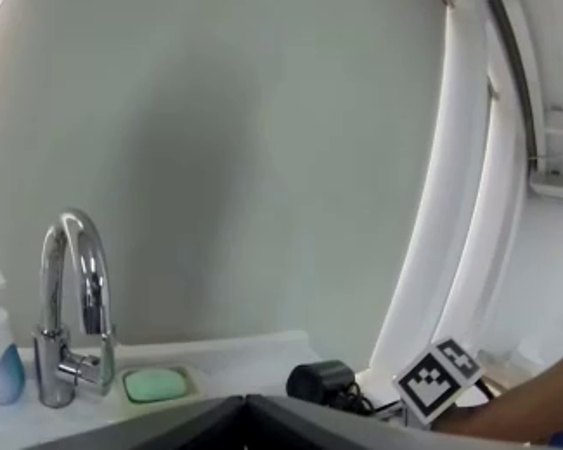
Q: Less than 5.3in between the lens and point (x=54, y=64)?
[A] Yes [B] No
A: B
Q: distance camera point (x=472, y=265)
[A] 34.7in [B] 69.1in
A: B
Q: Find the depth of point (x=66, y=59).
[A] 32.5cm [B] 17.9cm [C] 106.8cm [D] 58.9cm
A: A
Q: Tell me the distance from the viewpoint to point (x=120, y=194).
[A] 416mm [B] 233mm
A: A
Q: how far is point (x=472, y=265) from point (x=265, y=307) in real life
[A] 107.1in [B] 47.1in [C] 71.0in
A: C
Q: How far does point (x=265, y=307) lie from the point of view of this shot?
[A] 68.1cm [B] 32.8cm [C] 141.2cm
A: A
